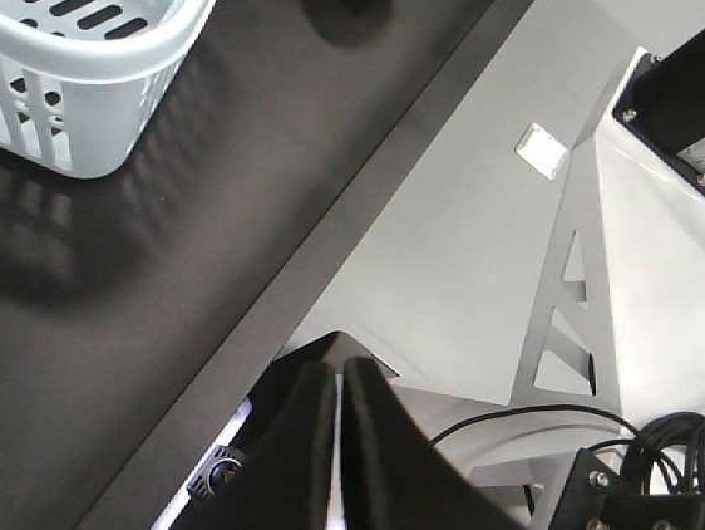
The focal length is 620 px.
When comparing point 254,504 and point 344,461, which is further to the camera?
point 344,461

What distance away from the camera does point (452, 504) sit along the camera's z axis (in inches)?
2.87

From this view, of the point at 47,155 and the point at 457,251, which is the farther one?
the point at 457,251

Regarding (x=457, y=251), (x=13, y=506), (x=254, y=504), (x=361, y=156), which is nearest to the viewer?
(x=254, y=504)

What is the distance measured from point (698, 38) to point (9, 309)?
43.6 cm

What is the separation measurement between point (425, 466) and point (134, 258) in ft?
0.999

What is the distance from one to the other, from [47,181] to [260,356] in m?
0.164

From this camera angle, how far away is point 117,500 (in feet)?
0.863

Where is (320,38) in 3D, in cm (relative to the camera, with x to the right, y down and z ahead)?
(-2.4, -17.2, 47.2)

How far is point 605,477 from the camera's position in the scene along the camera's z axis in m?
0.378

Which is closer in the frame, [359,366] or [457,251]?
[359,366]

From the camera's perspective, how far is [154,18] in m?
0.411

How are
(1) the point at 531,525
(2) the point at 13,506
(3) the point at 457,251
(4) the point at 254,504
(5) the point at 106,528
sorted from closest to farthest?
(4) the point at 254,504, (5) the point at 106,528, (2) the point at 13,506, (1) the point at 531,525, (3) the point at 457,251

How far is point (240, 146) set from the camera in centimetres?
40.9

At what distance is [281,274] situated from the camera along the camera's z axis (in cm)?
32.2

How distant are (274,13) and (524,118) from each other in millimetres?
1200

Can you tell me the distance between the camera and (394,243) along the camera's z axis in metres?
1.302

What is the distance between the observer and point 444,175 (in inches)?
55.03

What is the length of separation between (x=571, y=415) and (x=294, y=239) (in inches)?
9.05

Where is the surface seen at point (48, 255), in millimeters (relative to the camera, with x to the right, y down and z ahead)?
(-164, -5, 336)

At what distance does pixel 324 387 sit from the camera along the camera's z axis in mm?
104

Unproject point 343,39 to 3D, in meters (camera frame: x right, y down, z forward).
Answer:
(-0.007, -0.174, 0.480)

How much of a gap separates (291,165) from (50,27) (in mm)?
169
